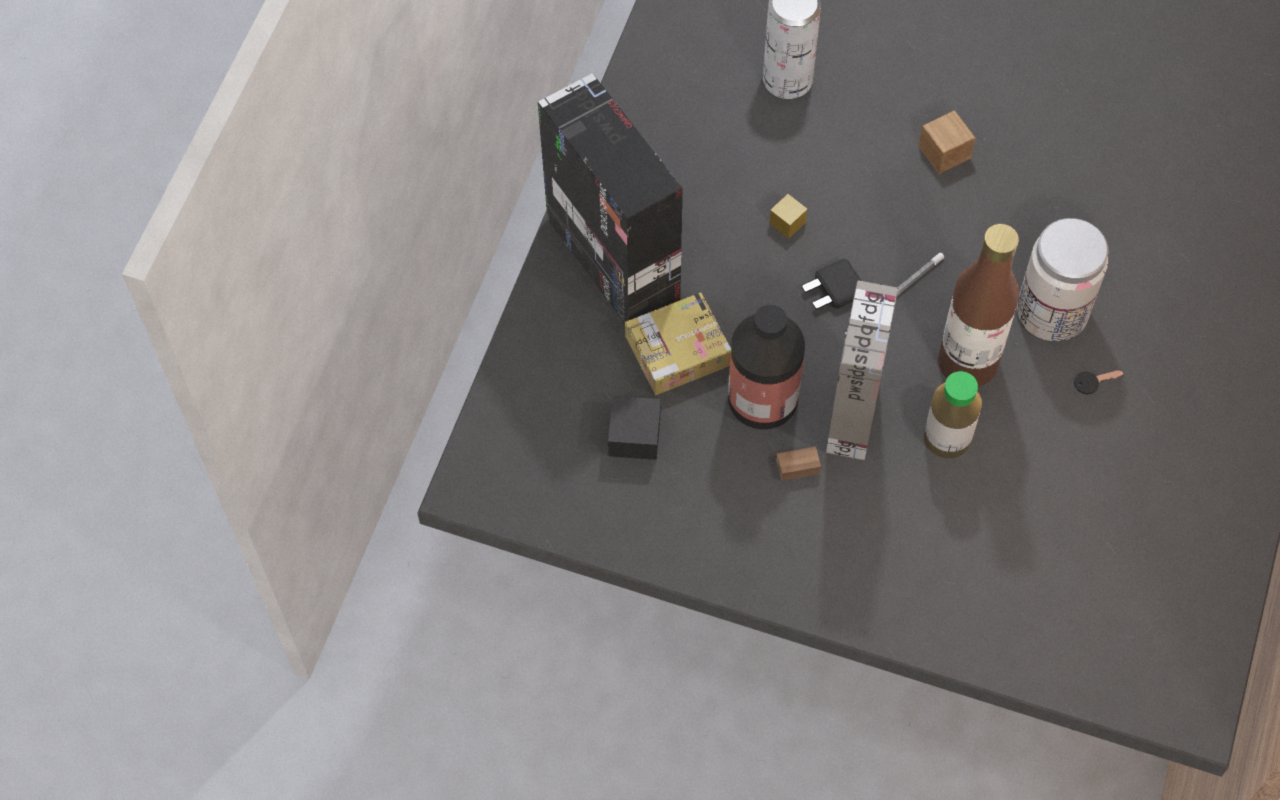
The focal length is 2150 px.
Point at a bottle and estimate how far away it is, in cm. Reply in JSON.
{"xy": [982, 309], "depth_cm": 198.5}
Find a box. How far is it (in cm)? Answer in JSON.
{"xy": [861, 369], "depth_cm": 192.0}
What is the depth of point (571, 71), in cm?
303.7
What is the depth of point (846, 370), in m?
1.927
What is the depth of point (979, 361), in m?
2.066
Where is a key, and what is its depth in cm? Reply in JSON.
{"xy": [1092, 381], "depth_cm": 211.3}
